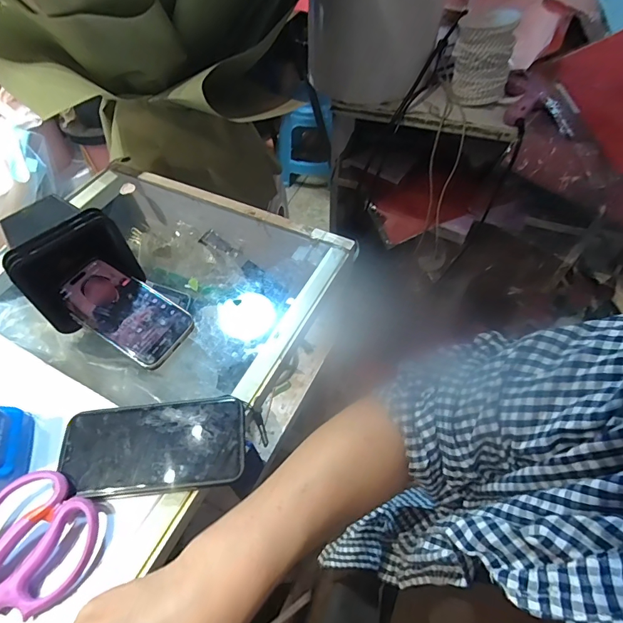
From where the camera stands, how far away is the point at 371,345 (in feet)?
3.476

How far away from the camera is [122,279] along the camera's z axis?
17.07 inches

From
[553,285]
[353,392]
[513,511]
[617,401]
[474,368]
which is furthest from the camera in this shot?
[353,392]

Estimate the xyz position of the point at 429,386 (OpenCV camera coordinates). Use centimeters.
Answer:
(8.9, 5.7, 31.4)

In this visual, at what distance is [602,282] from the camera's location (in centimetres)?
86.6

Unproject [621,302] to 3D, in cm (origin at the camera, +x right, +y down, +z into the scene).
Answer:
(68.3, -1.9, 95.1)

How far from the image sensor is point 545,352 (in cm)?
26.2

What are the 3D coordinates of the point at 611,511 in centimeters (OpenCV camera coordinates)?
(13.8, 9.3, 19.6)

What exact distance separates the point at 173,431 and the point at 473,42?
743 millimetres

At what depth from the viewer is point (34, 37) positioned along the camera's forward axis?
1.697ft

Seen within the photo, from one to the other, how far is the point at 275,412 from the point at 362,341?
55.2 cm

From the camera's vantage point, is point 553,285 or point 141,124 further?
point 553,285

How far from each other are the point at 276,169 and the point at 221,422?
665 millimetres

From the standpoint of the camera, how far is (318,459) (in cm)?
28.1

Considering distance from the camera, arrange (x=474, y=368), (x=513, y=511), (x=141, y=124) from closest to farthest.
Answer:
(x=513, y=511), (x=474, y=368), (x=141, y=124)

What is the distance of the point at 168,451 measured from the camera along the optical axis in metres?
0.339

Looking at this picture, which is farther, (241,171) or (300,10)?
(300,10)

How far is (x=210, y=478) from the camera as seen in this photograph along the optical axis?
0.327 metres

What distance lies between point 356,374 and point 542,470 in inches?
33.86

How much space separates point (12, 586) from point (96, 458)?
0.099 m

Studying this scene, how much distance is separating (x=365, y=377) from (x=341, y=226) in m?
0.399

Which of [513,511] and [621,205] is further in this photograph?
[621,205]

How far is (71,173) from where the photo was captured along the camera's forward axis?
1.356m
